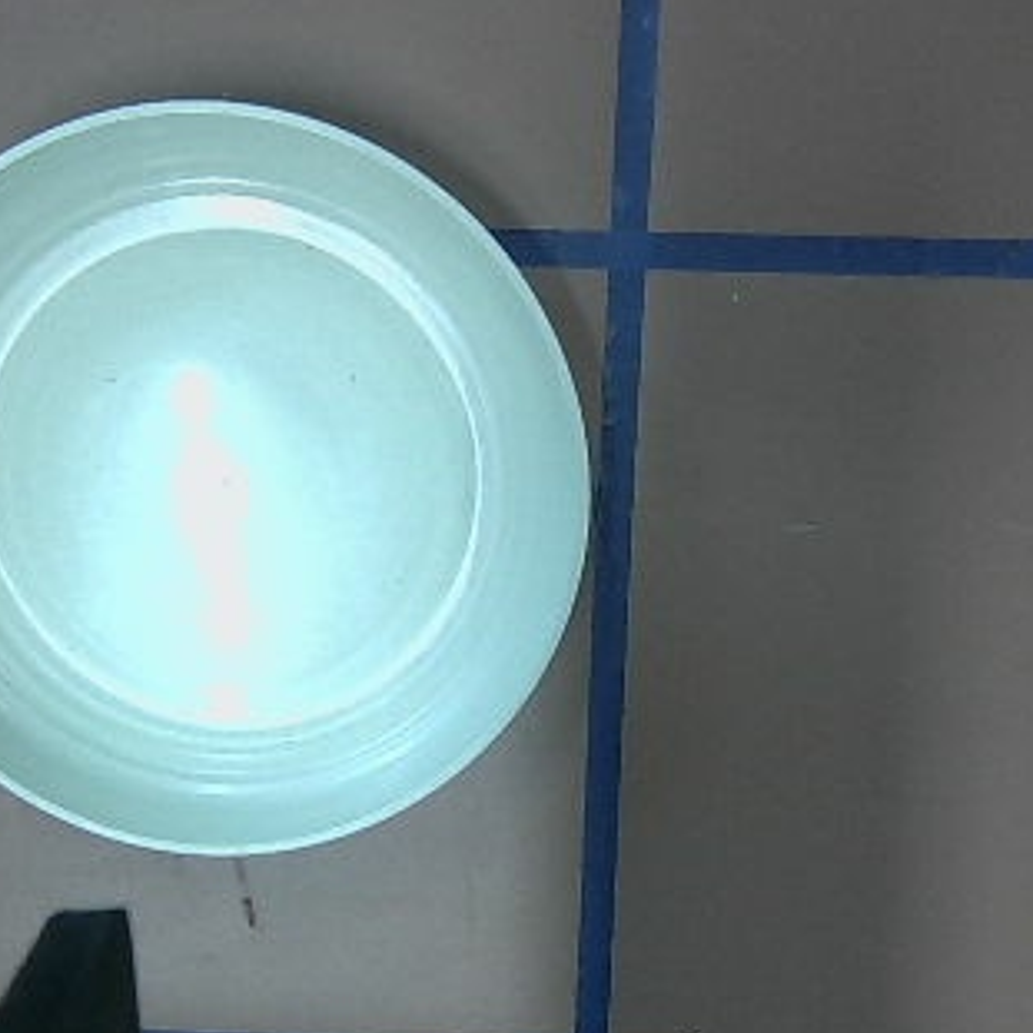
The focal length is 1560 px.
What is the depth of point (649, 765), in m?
0.441
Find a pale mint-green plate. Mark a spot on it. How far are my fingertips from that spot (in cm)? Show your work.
Where the fingertips would meet: at (600, 943), depth ~ 15.9 cm
Pale mint-green plate: at (214, 473), depth ~ 42.1 cm
Ahead = object depth - fingertip depth = 42.1 - 15.9 = 26.2 cm
Right of the fingertips ~ -8.6 cm
Down from the fingertips ~ -6.4 cm
Distance = sqrt(ahead**2 + right**2 + down**2) = sqrt(26.2**2 + (-8.6)**2 + (-6.4)**2) = 28.3 cm
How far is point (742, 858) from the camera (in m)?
0.446
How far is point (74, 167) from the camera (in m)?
0.392
